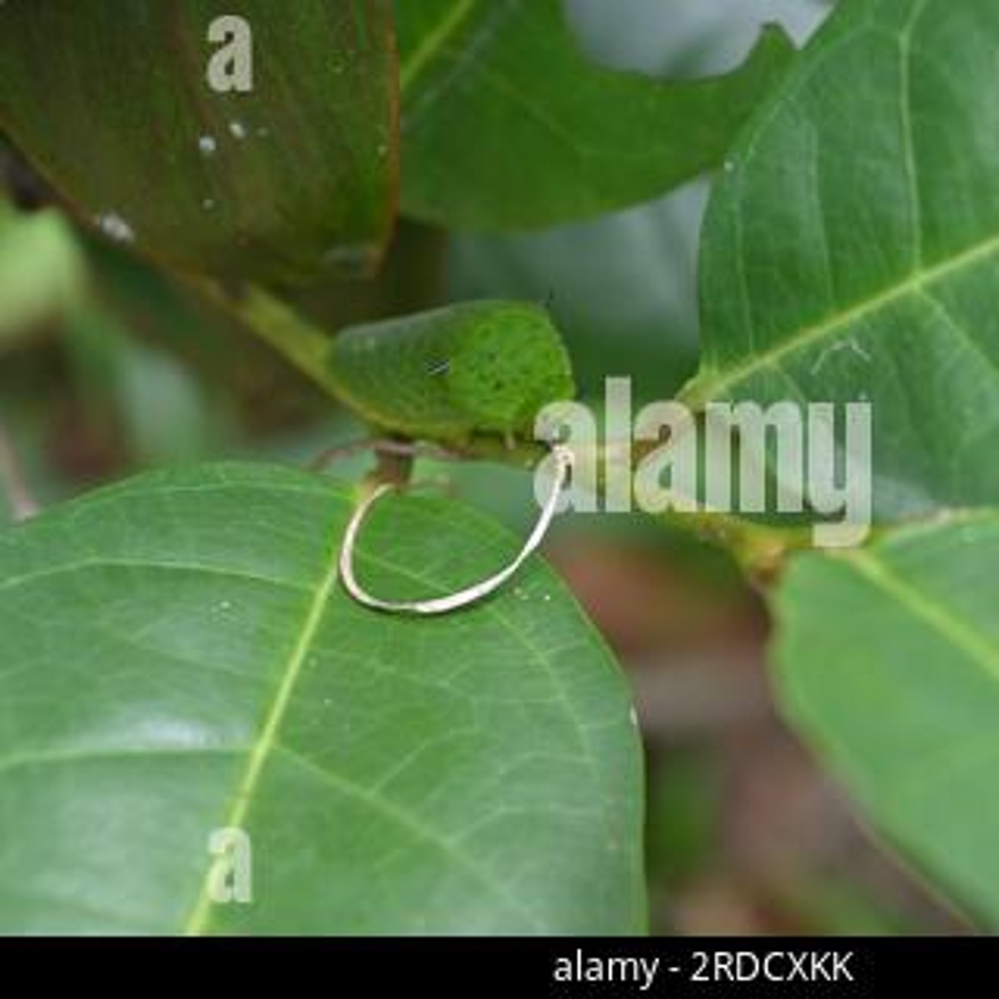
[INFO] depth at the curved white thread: 301 mm
